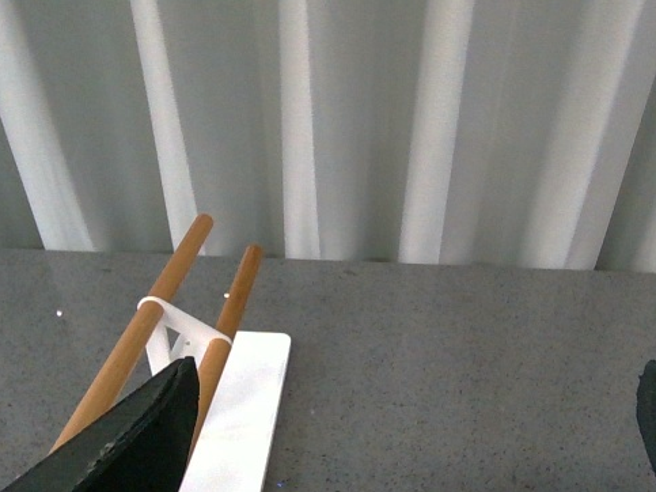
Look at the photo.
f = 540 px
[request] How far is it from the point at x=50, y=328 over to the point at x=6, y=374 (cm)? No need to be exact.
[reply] 7
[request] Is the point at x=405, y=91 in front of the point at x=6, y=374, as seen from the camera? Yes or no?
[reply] No
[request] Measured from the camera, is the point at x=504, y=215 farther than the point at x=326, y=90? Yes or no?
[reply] Yes
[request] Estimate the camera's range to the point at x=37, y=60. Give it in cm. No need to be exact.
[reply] 57
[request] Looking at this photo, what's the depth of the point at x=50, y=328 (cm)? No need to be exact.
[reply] 55
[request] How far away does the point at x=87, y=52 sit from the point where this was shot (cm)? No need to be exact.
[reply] 59
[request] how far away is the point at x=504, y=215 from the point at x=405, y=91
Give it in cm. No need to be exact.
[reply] 20
